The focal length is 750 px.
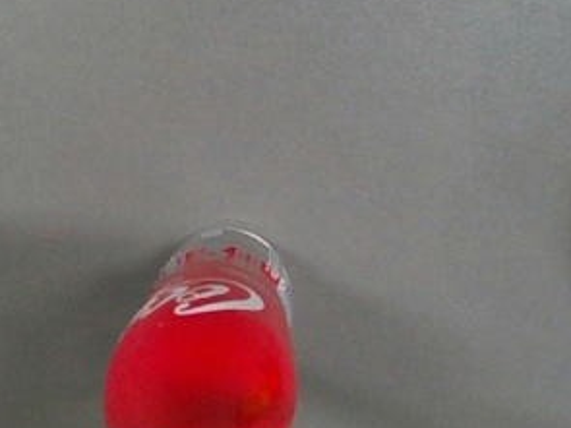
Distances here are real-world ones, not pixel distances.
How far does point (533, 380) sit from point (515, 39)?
0.14 m

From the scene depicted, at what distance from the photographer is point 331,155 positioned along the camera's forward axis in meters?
0.29

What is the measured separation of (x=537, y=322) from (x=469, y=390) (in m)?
0.04

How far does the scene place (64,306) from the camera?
30.1 cm

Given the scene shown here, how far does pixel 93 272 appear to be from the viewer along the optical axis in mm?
299

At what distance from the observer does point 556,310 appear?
0.31 metres

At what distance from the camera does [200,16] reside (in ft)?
0.93

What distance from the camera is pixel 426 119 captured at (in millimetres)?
293

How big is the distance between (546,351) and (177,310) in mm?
179

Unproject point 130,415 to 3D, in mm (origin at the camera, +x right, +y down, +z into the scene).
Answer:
(-36, 46, 167)

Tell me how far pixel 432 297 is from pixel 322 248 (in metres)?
0.05

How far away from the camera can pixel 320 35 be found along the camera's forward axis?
286mm

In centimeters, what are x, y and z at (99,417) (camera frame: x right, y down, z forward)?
(-7.9, 8.7, 31.0)

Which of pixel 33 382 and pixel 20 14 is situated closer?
pixel 20 14

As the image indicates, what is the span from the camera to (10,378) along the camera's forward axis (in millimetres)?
306

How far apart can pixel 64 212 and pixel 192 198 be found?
0.171 feet

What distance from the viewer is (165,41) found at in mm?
285

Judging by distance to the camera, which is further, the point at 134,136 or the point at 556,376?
the point at 556,376

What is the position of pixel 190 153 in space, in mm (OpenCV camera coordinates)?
(-38, -23, 292)

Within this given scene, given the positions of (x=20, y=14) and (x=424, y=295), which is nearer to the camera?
(x=20, y=14)

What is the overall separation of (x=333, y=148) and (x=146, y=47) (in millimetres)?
82
